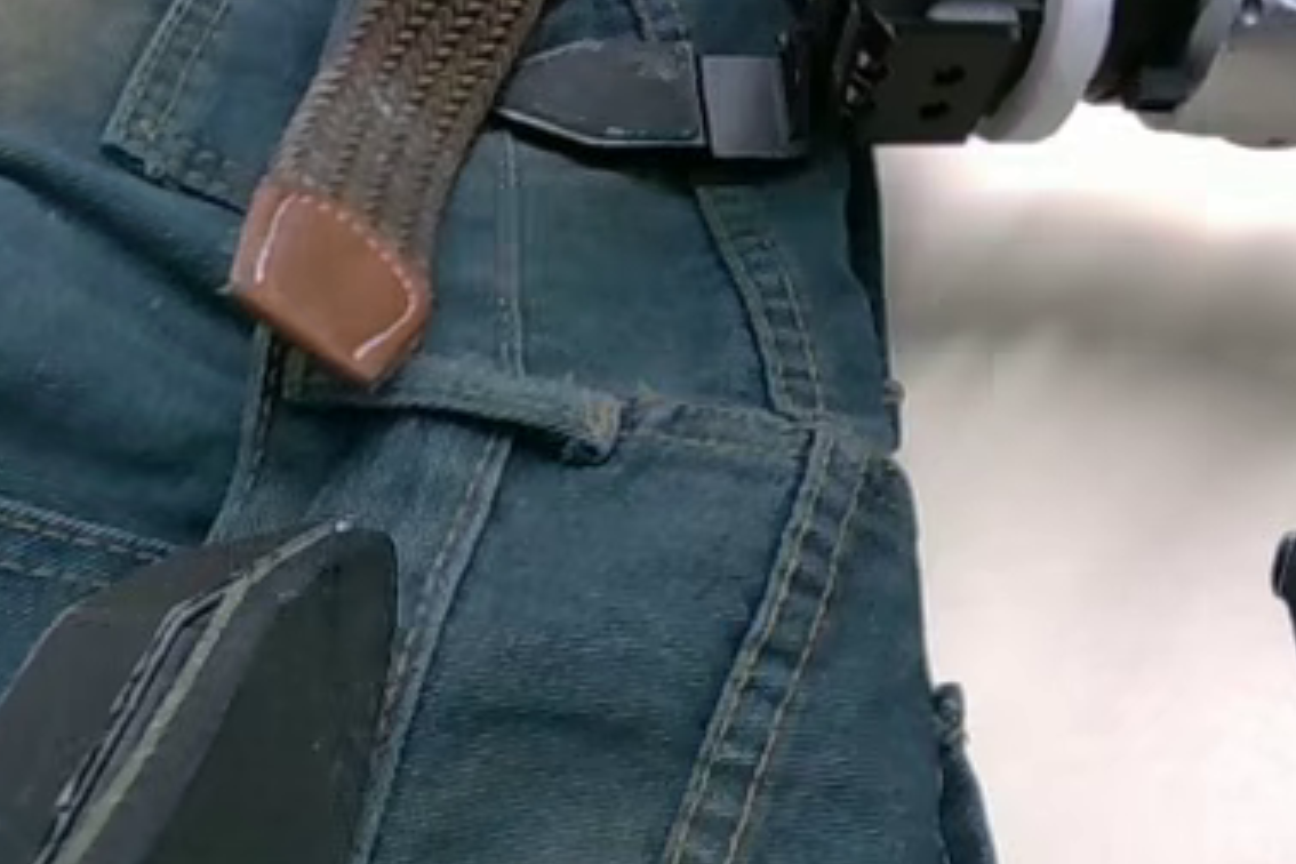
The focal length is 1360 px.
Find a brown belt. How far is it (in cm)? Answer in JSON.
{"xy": [351, 193], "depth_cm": 22.6}
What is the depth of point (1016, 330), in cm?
31.9
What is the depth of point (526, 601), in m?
0.203
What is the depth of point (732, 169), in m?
0.284
